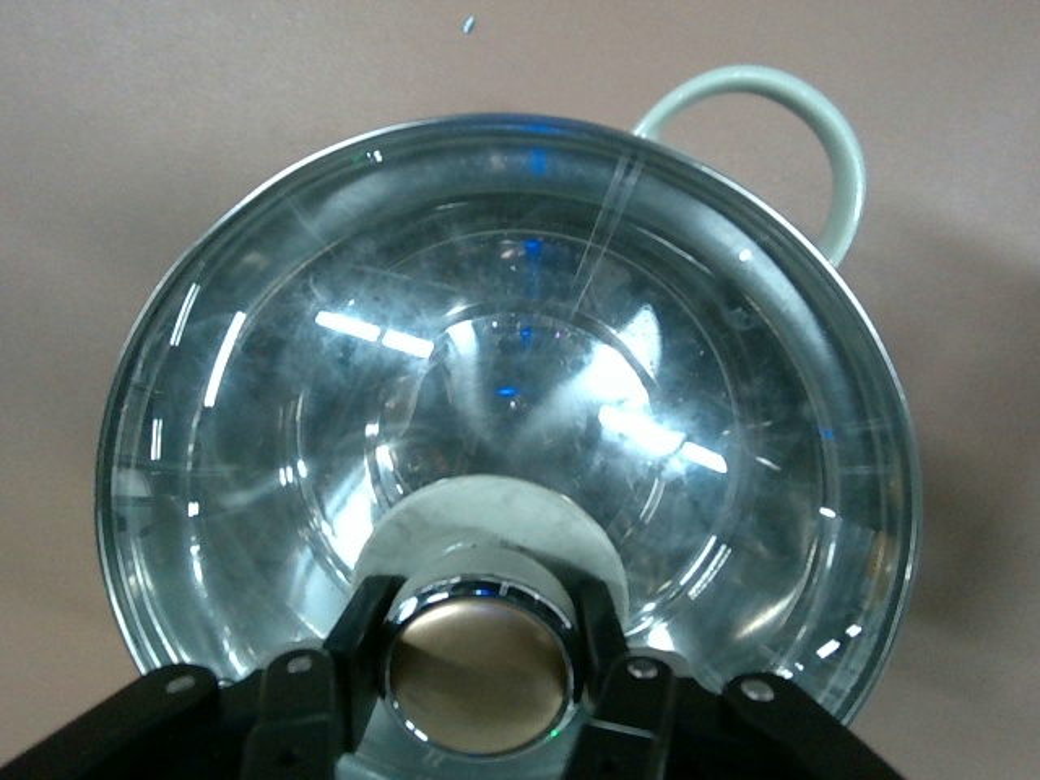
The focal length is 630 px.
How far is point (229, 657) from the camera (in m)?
0.207
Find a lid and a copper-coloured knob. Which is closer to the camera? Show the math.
Lid: at (489, 358), depth ≈ 24.3 cm
Copper-coloured knob: at (478, 680), depth ≈ 13.0 cm
Comparison: 13.0 < 24.3
Closer: copper-coloured knob
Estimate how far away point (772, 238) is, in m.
0.173
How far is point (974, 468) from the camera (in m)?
0.315
